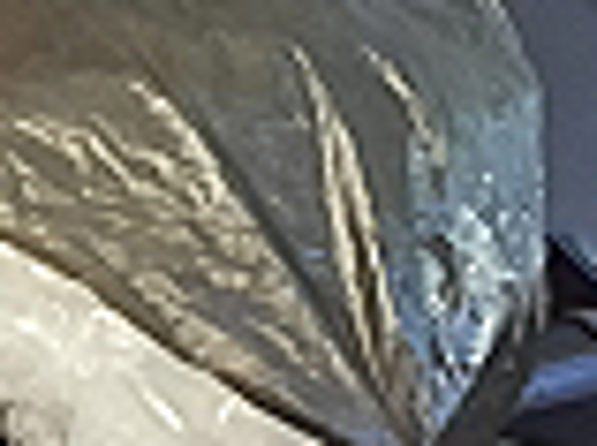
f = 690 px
From where the picture was taken, point <593, 117> is about 21.0 inches away.
The estimated distance from point <260, 404> to point <593, 117> is 19.0 inches.
From the viewpoint of this photo, point <238, 170> is 5.6 inches away.
